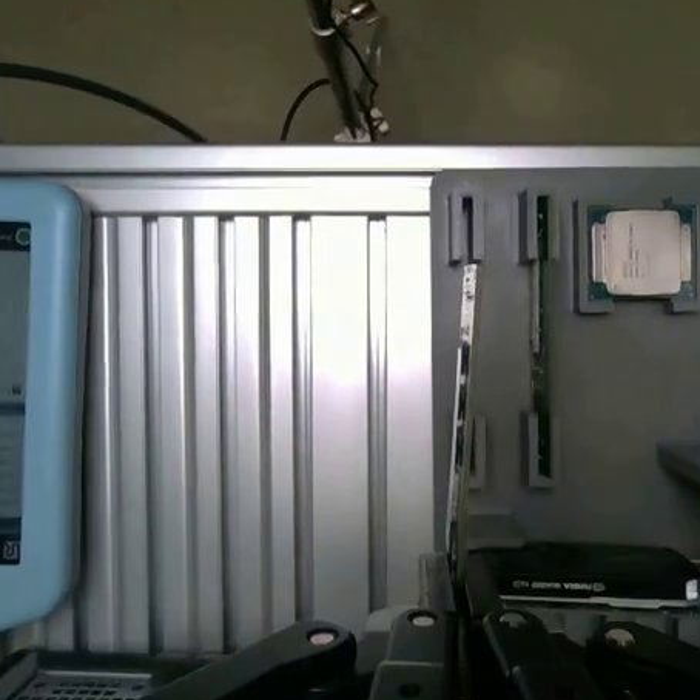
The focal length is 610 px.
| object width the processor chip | 49 mm |
